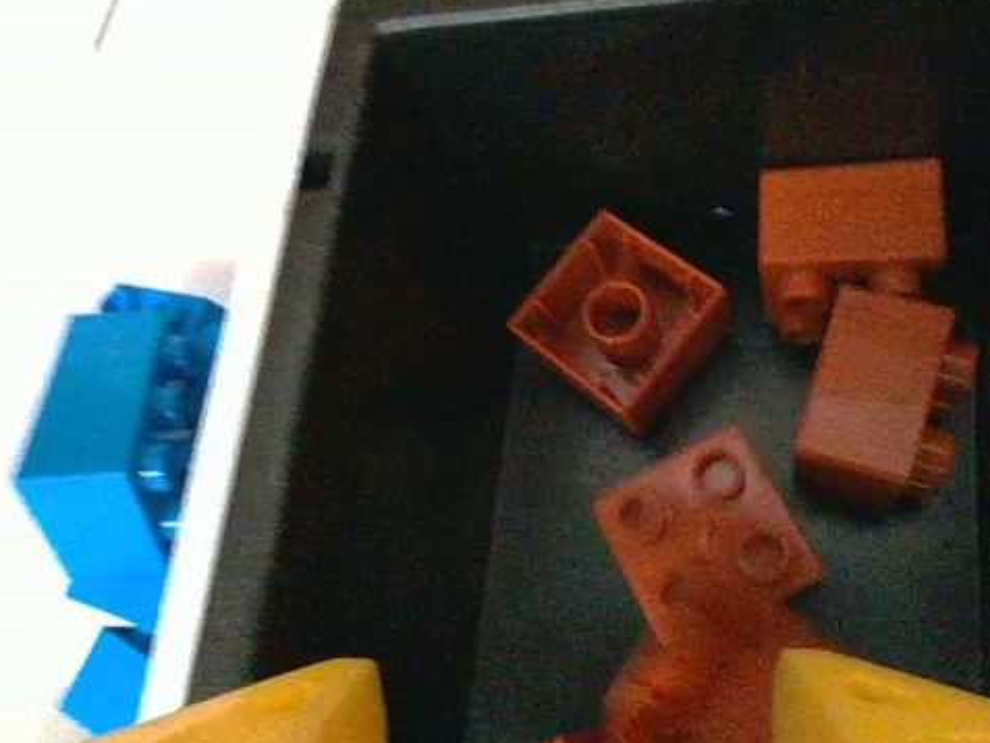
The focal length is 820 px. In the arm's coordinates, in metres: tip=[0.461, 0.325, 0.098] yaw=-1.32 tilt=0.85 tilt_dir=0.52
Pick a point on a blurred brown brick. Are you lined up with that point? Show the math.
Blurred brown brick: at (692, 723)
Spot straight below the gripper: (655, 696)
Offset right in the image ≈ 0.005 m
Offset up in the image ≈ -0.004 m
Image right, in the arm's axes = (cos(yaw), sin(yaw)) = (cos(-1.32), sin(-1.32)) = (0.248, -0.969)
Image up, in the arm's axes = (-sin(yaw), cos(yaw)) = (0.969, 0.248)
Move = offset right * image right + offset up * image up = 0.005 * (0.248, -0.969) + (-0.004) * (0.969, 0.248) = (-0.003, -0.006) m
Target = tip + move = (0.461, 0.325) + (-0.003, -0.006) = (0.458, 0.319) m
Distance to move = sqrt((-0.003)^2 + (-0.006)^2) = 0.007 m
Lined up (within 0.02 m)? 0.007 < 0.02, so yes
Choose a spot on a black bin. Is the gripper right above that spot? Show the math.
Black bin: at (723, 5)
Spot straight below the gripper: (655, 696)
Offset right in the image ≈ 0.025 m
Offset up in the image ≈ 0.091 m
Image right, in the arm's axes = (cos(yaw), sin(yaw)) = (cos(-1.32), sin(-1.32)) = (0.248, -0.969)
Image up, in the arm's axes = (-sin(yaw), cos(yaw)) = (0.969, 0.248)
Move = offset right * image right + offset up * image up = 0.025 * (0.248, -0.969) + 0.091 * (0.969, 0.248) = (0.094, -0.002) m
Target = tip + move = (0.461, 0.325) + (0.094, -0.002) = (0.555, 0.323) m
Distance to move = sqrt(0.094^2 + (-0.002)^2) = 0.094 m
Lined up (within 0.02 m)? 0.094 >= 0.02, so no
